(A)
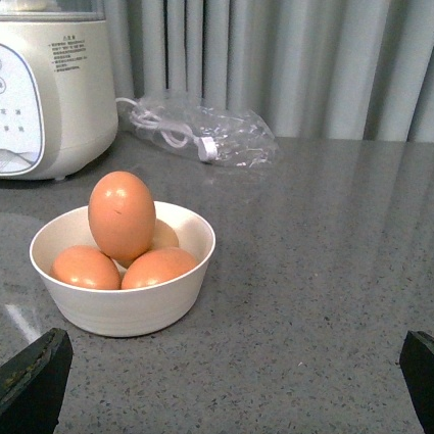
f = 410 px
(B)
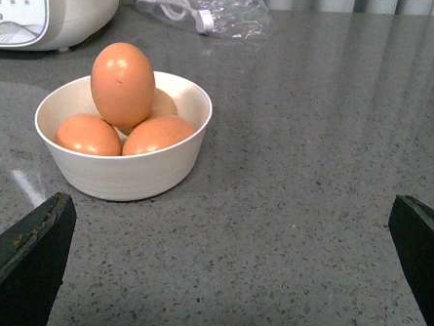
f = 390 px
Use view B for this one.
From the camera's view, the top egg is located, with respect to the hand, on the left.
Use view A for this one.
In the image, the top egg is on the left.
